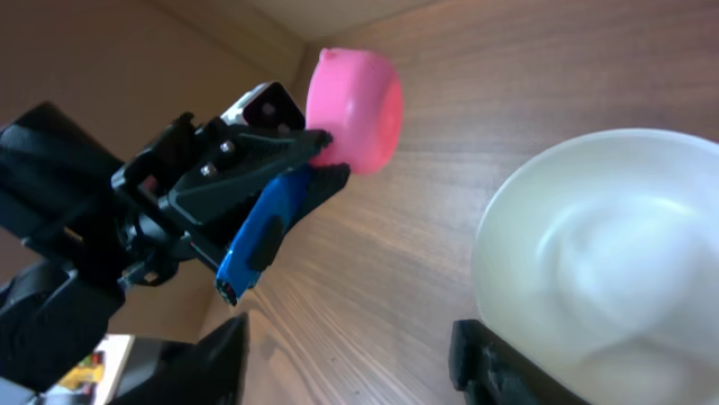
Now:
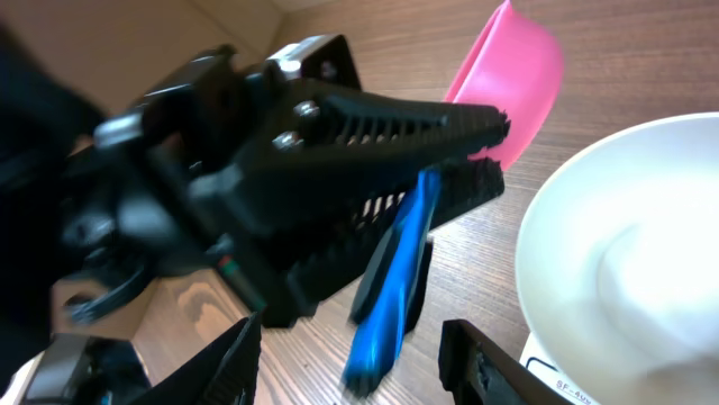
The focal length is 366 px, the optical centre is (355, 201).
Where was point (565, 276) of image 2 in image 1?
[526, 271]
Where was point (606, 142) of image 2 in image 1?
[540, 157]
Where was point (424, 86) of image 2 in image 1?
[423, 104]
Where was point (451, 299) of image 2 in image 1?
[448, 296]
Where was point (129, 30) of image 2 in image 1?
[176, 78]
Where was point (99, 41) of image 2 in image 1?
[152, 90]
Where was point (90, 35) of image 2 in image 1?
[145, 86]
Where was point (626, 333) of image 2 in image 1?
[578, 319]
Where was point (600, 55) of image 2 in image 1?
[570, 68]
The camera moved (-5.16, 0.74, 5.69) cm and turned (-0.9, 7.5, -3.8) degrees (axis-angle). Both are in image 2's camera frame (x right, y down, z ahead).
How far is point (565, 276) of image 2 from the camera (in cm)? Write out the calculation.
In image 1: (526, 271)
Lens distortion: small
With the camera's turn undone = (526, 271) rotated by (0.9, -7.5, 3.8) degrees = (466, 271)
Parallax in x = 466 - 565 = -99 px
Pixels from centre = 466 - 355 = 111 px
Depth = (focal length · move right - pixels from centre · move ahead) / parallax = (366 · (-5.16) - 111 · 5.69) / (-99) = (-1888.56 - 631.59) / (-99) = -2520.15 / (-99) = 25.5 cm
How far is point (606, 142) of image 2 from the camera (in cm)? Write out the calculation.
In image 1: (540, 157)
Lens distortion: small
With the camera's turn undone = (540, 157) rotated by (0.9, -7.5, 3.8) degrees = (486, 164)
Parallax in x = 486 - 606 = -120 px
Pixels from centre = 486 - 355 = 131 px
Depth = (focal length · move right - pixels from centre · move ahead) / parallax = (366 · (-5.16) - 131 · 5.69) / (-120) = (-1888.56 - 745.39) / (-120) = -2633.95 / (-120) = 21.9 cm
